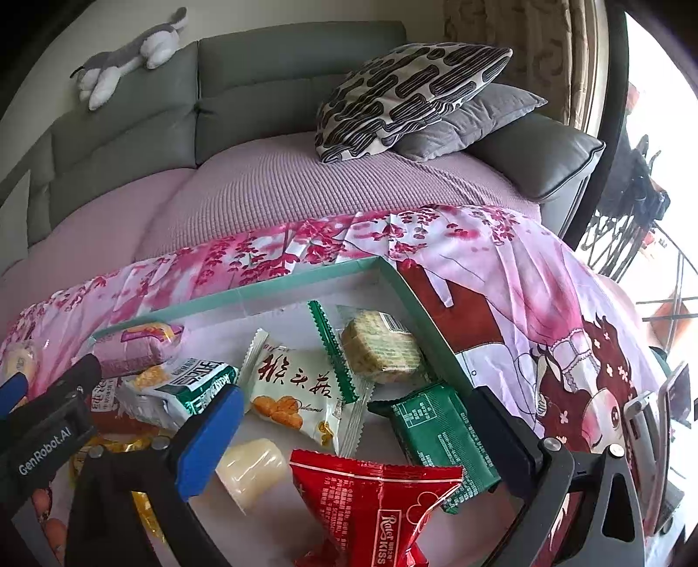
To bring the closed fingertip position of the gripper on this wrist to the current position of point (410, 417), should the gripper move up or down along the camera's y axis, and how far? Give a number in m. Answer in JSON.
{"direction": "down", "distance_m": 0.022}

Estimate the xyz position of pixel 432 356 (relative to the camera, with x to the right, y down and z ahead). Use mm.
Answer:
(53, 32, 173)

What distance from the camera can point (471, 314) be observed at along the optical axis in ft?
0.715

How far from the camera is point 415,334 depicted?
0.621 feet

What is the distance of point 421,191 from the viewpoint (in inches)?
14.82

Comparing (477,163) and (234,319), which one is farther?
(477,163)

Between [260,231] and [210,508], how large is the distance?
11.30 inches

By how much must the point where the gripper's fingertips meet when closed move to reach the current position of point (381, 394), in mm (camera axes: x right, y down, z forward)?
(15, 14, 23)

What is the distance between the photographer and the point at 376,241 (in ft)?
0.930

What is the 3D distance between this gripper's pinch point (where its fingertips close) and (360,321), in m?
0.043

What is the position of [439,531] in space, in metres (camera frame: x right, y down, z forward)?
(0.049, 0.127, 0.107)

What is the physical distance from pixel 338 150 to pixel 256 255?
0.269 m

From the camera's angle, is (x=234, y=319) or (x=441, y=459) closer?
(x=441, y=459)

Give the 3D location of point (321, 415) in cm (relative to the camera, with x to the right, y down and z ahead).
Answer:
(-1.8, 6.0, 14.1)

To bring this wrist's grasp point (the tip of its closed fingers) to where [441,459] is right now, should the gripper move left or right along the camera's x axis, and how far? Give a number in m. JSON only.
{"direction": "right", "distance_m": 0.044}

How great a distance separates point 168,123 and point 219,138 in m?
0.221

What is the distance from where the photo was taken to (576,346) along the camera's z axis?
184 millimetres

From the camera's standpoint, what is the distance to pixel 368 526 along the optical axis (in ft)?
0.244

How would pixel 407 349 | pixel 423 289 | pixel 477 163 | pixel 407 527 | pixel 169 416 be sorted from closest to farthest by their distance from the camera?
pixel 407 527 < pixel 169 416 < pixel 407 349 < pixel 423 289 < pixel 477 163

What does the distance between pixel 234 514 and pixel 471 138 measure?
0.654 metres

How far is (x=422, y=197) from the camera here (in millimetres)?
367

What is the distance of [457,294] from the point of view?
0.765ft

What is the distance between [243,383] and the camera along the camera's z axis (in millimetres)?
160

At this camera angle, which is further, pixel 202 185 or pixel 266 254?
pixel 202 185

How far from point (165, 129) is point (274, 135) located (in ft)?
1.296

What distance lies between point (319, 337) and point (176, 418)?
119 mm

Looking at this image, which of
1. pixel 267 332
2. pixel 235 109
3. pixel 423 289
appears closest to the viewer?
pixel 267 332
